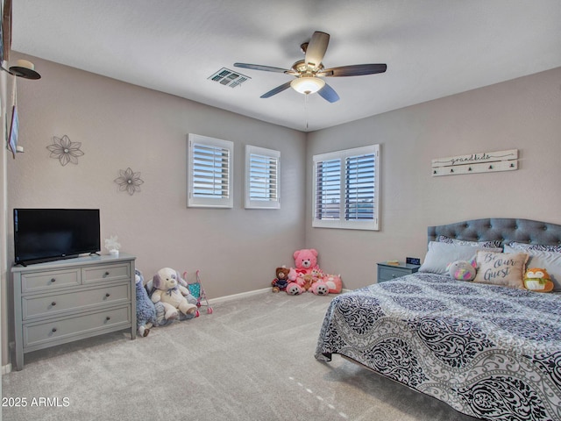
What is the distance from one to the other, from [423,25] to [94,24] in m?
2.59

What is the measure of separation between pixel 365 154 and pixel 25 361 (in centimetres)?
452

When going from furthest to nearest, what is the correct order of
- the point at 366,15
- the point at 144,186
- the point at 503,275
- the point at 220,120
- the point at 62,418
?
the point at 220,120, the point at 144,186, the point at 503,275, the point at 366,15, the point at 62,418

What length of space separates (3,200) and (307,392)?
2835 mm

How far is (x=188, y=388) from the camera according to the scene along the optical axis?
2.30 meters

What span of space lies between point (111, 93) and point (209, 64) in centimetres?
121

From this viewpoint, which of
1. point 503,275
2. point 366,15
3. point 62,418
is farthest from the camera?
point 503,275

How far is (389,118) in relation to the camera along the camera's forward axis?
448 cm

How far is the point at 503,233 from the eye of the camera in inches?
135

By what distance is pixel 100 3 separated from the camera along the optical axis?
228 centimetres

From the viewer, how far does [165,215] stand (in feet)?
12.8

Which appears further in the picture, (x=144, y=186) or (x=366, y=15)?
(x=144, y=186)

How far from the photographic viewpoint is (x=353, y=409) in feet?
6.84

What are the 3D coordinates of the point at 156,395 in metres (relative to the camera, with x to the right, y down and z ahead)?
(-0.87, 1.30, 2.22)

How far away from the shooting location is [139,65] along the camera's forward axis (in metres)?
3.16

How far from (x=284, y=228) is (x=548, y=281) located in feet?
11.3

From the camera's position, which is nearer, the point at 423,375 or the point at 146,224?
the point at 423,375

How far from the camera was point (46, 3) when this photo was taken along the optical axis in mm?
2268

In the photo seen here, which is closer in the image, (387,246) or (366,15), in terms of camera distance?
(366,15)

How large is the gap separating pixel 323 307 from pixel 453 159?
2471 mm

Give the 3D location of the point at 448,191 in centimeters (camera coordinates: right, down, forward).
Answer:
(207, -23, 391)

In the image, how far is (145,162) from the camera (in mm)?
3748

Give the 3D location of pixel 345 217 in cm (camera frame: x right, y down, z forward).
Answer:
(103, 10, 501)
